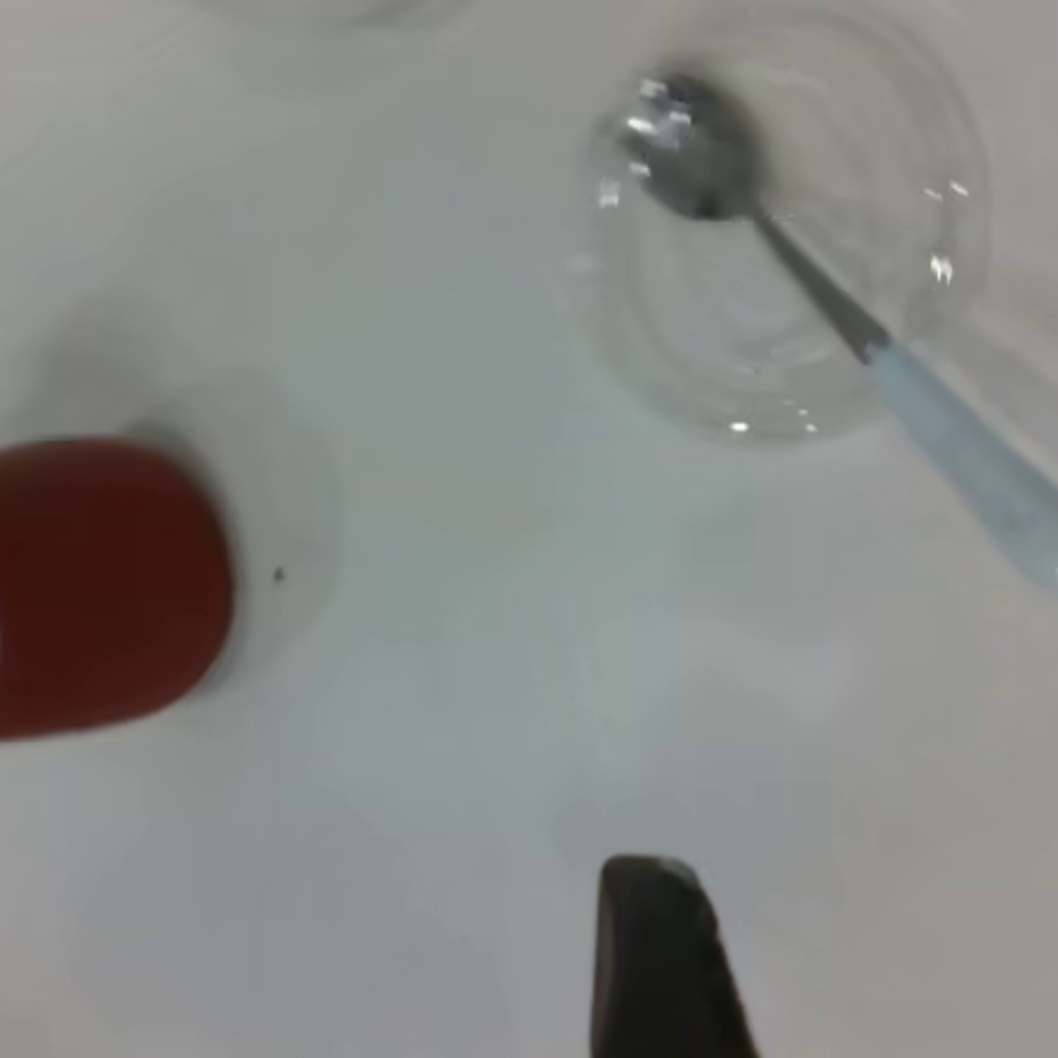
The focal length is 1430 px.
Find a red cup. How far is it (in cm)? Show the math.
Location: (43, 583)
Endpoints: (20, 445), (67, 729)
Span in the image = sqrt((67 - 20)^2 + (729 - 445)^2) = 288 px
Physical span ≈ 8.6 cm
Depth = focal length * physical span / span in the image = 1430 * 8.6 / 288 = 42.7 cm
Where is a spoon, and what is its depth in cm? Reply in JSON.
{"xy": [689, 142], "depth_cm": 31.2}
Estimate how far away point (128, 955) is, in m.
0.528
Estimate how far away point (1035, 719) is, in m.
0.289
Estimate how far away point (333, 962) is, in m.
0.450
